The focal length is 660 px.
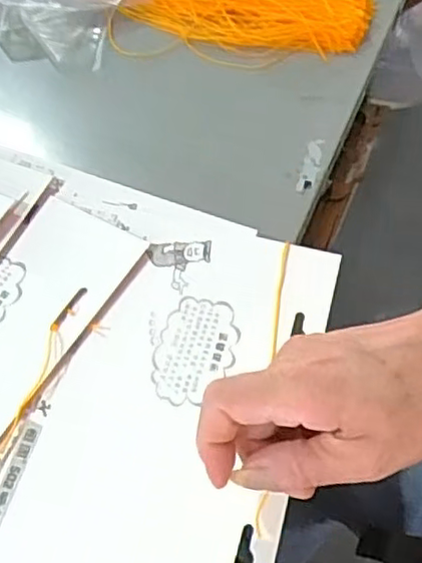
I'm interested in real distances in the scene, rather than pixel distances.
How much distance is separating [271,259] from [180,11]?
0.27 meters

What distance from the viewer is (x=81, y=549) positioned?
330 mm

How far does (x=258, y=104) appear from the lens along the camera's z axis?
49.8 centimetres

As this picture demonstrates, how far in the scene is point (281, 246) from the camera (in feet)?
1.32

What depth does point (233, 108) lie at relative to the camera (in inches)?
19.62

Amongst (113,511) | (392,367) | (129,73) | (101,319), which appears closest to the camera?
(392,367)

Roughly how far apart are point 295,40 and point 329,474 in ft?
1.22

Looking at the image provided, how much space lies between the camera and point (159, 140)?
1.582 feet

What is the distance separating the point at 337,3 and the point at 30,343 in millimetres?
369

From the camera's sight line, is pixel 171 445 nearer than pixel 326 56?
Yes

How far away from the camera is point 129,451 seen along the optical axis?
351mm

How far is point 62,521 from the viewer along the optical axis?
335mm

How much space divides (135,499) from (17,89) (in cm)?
33.4

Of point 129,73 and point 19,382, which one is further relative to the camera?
point 129,73

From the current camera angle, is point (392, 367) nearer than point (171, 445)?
Yes

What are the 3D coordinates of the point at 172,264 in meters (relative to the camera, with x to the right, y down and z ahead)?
(-0.023, -0.010, 0.401)

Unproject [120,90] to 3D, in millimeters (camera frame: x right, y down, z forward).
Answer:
(-70, -149, 510)

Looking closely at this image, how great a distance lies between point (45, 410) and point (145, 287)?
0.09 meters

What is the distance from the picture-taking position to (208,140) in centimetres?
48.2

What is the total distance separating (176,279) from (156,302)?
18 mm

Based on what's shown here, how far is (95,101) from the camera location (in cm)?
50.3

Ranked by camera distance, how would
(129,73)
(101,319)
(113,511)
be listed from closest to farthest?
(113,511)
(101,319)
(129,73)

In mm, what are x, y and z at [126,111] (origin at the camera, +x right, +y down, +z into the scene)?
(-64, -129, 498)
